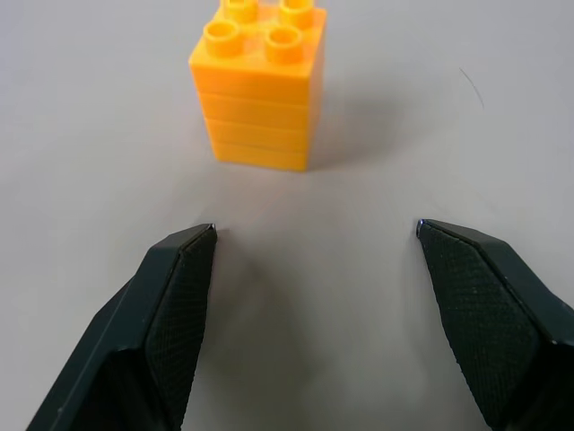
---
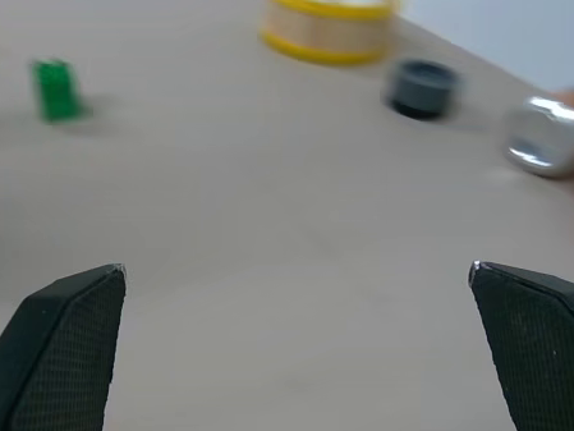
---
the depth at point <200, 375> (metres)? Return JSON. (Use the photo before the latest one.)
{"value_m": 0.08}
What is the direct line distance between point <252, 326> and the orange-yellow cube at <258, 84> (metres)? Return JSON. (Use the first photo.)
{"value_m": 0.06}
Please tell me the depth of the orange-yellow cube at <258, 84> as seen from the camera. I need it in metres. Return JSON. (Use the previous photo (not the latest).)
{"value_m": 0.09}
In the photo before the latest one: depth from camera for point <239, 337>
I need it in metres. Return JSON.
{"value_m": 0.09}
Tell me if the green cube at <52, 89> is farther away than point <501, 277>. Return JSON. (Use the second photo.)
{"value": true}
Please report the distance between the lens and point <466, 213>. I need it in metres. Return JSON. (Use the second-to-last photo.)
{"value_m": 0.11}
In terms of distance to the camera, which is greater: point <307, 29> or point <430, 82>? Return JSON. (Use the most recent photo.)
{"value": "point <307, 29>"}
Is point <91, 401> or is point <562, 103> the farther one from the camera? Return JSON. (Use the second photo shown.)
{"value": "point <562, 103>"}
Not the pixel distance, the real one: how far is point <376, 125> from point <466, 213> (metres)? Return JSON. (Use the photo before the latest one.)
{"value_m": 0.04}
